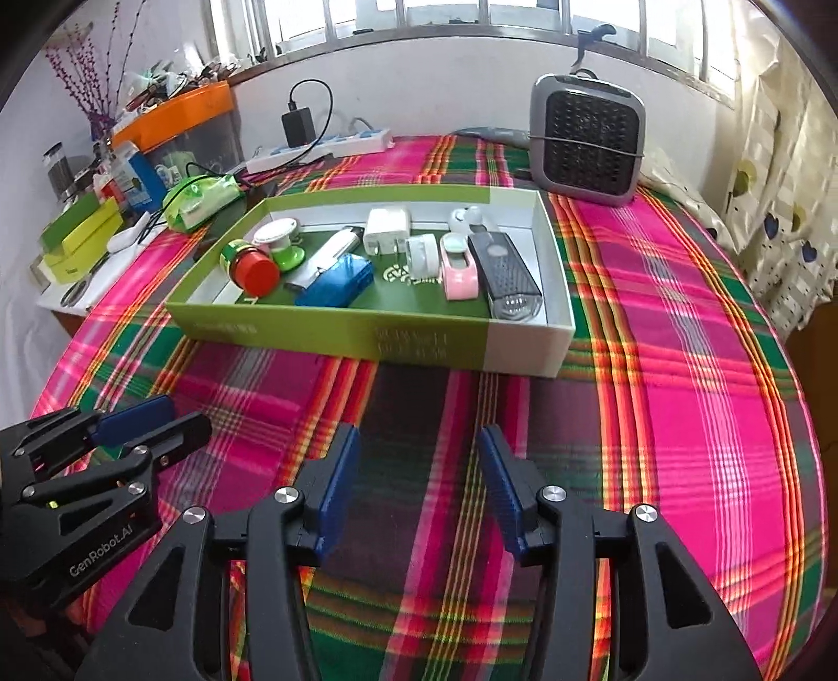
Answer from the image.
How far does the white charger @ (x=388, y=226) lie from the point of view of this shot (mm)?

212 millimetres.

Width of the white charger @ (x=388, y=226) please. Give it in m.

0.032 metres.

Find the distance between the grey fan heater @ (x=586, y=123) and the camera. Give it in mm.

210 millimetres.

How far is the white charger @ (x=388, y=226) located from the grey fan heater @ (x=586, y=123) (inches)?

8.4 inches.

